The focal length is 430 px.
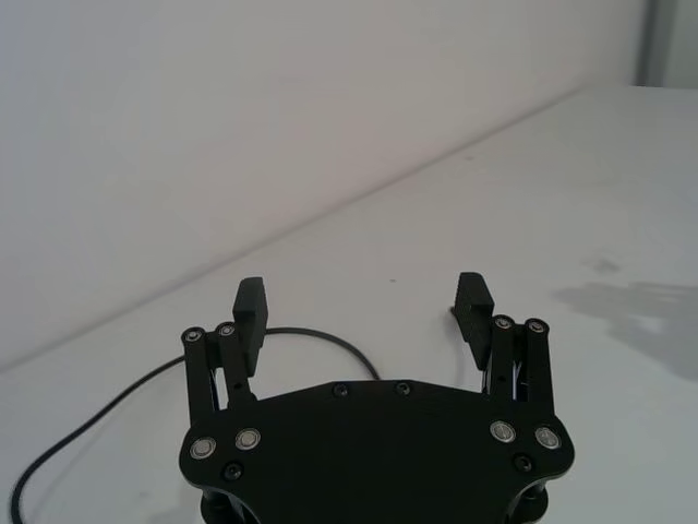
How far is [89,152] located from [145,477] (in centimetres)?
29.6

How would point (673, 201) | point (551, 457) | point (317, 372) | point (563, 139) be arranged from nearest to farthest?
point (551, 457) → point (317, 372) → point (673, 201) → point (563, 139)

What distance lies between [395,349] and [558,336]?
0.131m

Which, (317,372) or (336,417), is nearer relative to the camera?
(336,417)

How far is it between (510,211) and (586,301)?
0.639ft

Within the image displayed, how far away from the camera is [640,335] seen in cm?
32.8

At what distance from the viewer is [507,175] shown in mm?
642

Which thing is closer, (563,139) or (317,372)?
(317,372)

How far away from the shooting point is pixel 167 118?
0.432 m

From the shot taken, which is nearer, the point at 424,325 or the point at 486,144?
the point at 424,325

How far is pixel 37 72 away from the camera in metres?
0.359

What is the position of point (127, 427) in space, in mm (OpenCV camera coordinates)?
(-180, 133, 342)

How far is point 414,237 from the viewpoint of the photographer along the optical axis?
20.45 inches

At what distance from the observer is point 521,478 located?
0.094 meters

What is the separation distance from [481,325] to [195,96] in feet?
1.323

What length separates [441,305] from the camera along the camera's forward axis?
0.400 meters

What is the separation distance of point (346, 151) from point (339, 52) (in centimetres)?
12.1

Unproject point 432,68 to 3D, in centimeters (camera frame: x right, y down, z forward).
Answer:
(11.5, -27.7, 61.2)

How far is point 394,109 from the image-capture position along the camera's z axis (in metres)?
0.602

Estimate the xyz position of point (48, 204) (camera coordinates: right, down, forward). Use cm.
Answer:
(-28.9, -5.4, 40.5)

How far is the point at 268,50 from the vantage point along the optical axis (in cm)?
46.6

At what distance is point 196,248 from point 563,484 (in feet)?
1.404

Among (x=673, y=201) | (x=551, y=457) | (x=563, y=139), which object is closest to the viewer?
(x=551, y=457)
